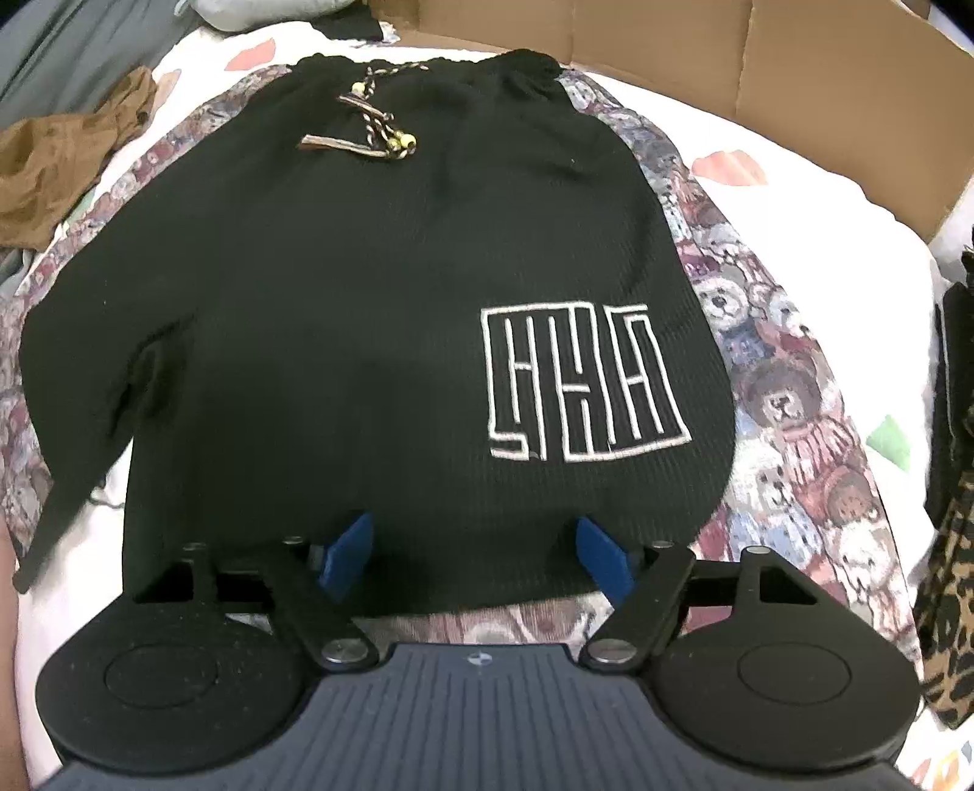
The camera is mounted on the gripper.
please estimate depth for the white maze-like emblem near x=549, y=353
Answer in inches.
8.3 inches

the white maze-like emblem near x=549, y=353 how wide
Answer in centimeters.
8.5 centimeters

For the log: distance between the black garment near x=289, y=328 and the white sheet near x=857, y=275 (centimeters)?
37.0 centimeters

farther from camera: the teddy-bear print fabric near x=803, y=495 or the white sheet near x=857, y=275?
the white sheet

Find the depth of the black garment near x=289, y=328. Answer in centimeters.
21.8 centimeters

